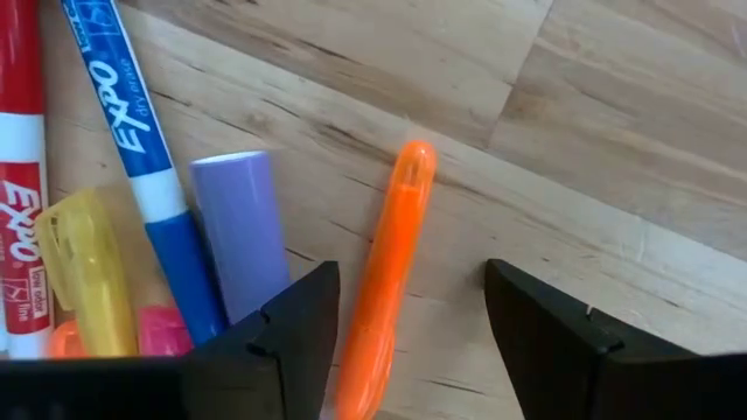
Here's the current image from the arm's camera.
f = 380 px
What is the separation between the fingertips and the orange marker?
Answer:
0.011 m
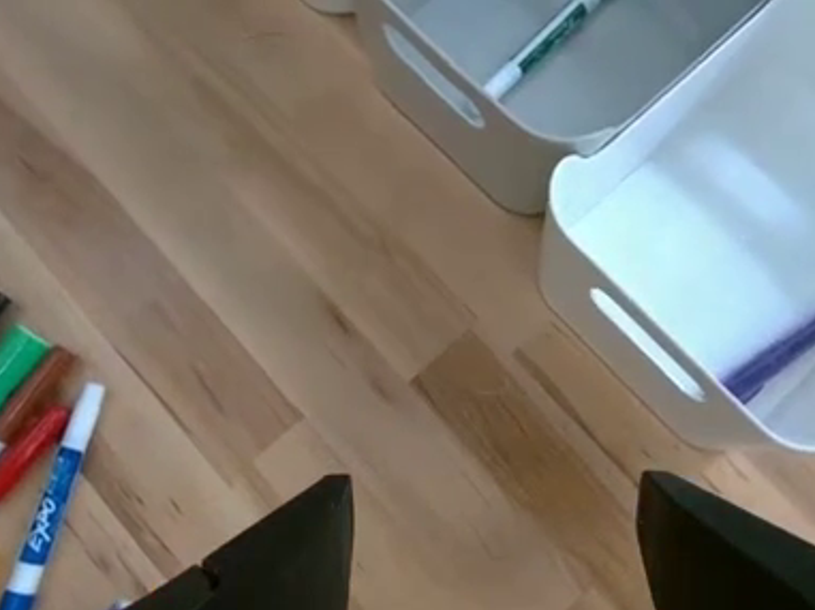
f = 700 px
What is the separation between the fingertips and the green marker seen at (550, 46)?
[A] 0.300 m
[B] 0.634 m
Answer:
[A] 0.300 m
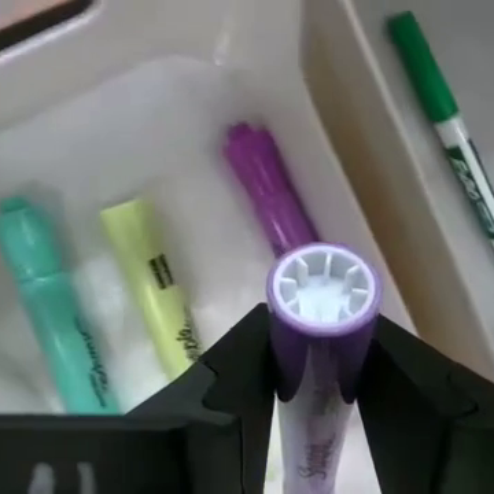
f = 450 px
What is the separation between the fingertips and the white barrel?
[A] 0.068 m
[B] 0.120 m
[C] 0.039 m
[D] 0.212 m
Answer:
[B] 0.120 m
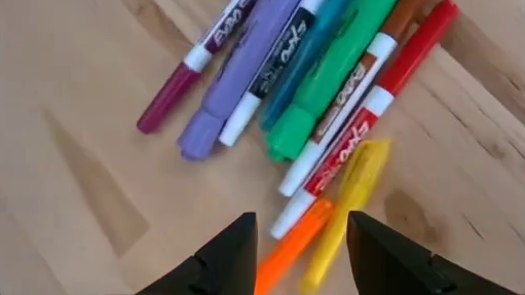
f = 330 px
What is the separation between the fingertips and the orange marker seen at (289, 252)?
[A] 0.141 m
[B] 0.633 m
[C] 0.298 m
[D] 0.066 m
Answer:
[D] 0.066 m
